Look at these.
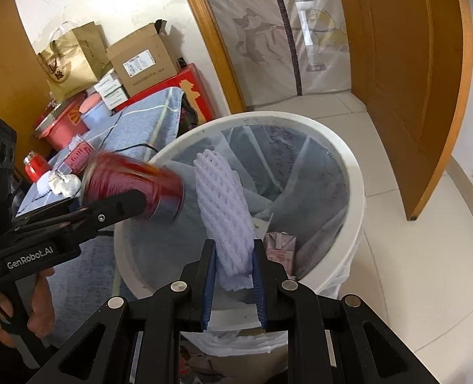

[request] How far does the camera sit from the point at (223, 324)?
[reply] 10.6 centimeters
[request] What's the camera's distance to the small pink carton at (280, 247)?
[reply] 24.7 centimeters
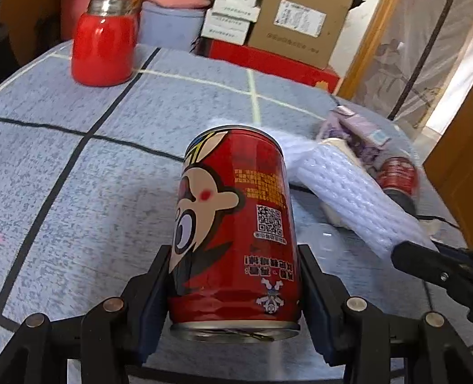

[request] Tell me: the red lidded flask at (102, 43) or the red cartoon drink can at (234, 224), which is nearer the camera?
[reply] the red cartoon drink can
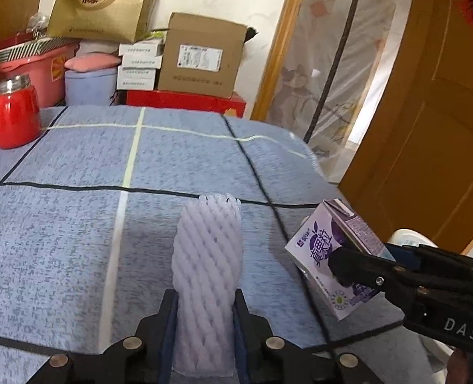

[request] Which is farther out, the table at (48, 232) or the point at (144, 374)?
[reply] the table at (48, 232)
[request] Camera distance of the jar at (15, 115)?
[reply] 22.6 centimeters
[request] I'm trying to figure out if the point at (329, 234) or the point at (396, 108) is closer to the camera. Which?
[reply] the point at (329, 234)
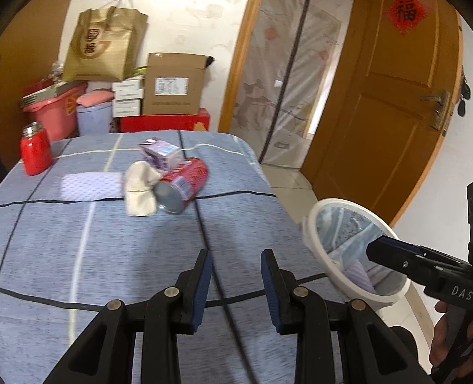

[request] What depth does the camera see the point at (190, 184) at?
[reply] 24.8 centimeters
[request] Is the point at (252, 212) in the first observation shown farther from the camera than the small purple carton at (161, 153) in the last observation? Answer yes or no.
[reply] yes
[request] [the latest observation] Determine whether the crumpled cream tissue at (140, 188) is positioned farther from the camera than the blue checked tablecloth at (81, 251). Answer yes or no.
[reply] yes
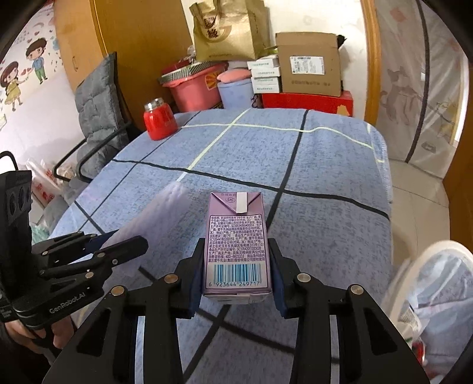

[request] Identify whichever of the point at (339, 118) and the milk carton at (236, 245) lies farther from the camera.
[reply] the point at (339, 118)
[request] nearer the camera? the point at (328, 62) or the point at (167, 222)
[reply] the point at (167, 222)
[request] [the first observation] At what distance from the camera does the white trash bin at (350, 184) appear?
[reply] 14.3 centimeters
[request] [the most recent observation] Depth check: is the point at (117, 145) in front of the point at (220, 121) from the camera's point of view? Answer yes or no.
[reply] no
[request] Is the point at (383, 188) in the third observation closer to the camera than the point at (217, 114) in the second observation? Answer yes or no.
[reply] no
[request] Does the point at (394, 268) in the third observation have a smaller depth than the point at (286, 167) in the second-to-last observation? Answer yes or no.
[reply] yes
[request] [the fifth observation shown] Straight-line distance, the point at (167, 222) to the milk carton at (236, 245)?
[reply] 9.2 centimeters
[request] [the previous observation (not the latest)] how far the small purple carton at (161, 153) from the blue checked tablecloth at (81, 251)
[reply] 18.1 centimeters
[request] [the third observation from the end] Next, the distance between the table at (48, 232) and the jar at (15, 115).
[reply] 22.1 centimeters
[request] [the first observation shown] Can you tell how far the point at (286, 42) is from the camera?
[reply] 98.6 centimeters
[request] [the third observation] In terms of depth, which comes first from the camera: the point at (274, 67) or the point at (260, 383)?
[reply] the point at (260, 383)
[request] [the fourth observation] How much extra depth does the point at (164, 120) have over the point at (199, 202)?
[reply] 45.9 centimeters
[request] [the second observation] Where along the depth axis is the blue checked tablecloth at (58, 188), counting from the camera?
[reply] 16.9 centimeters
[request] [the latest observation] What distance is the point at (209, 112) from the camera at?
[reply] 48.1 centimeters
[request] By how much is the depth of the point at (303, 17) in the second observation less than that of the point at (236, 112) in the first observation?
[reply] 43.4 centimeters
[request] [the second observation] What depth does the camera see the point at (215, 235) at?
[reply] 9.0 centimeters
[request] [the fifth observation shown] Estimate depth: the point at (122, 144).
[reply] 53.7 centimeters
